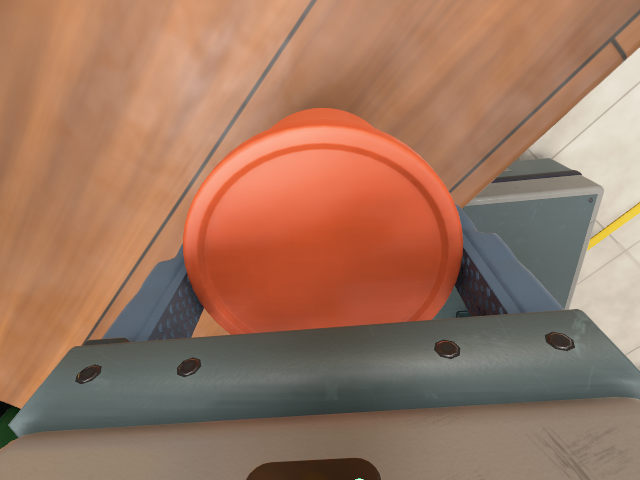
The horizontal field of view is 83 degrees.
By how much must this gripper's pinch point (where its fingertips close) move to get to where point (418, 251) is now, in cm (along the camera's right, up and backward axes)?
(3.1, -0.7, 4.3)

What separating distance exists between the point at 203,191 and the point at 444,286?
86 mm

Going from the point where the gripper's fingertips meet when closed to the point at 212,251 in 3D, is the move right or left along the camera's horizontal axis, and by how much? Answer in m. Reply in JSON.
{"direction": "left", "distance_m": 0.038}

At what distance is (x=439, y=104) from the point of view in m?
0.22

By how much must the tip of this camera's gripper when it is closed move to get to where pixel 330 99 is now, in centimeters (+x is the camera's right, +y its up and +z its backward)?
(0.4, 8.2, -5.4)

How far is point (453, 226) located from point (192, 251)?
8.5cm

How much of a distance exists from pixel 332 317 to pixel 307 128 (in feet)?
0.23

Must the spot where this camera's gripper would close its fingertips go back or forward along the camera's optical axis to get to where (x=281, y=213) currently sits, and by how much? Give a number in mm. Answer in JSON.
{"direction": "back", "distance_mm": 49}

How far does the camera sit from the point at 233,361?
72mm

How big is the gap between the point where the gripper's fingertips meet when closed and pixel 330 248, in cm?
4.3

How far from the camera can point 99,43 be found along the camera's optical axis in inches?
8.03

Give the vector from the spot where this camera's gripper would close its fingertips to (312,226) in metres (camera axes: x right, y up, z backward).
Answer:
(-0.005, 0.002, 0.047)

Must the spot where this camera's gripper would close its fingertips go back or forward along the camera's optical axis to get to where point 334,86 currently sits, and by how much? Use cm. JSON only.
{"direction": "forward", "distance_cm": 5.0}

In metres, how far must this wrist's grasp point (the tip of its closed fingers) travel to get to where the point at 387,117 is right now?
0.10

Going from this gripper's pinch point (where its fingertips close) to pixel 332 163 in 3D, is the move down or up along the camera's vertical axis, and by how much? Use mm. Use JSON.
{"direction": "up", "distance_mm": 20}

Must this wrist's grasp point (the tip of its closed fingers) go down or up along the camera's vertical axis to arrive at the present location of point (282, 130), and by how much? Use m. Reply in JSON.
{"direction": "up", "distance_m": 0.028}

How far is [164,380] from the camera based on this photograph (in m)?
0.07

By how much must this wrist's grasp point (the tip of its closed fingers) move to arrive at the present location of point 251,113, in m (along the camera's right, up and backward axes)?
(-0.044, 0.075, -0.058)

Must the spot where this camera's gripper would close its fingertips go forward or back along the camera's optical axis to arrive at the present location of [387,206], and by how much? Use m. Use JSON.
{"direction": "back", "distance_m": 0.051}

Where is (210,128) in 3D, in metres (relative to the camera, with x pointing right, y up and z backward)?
(-0.069, 0.070, -0.227)
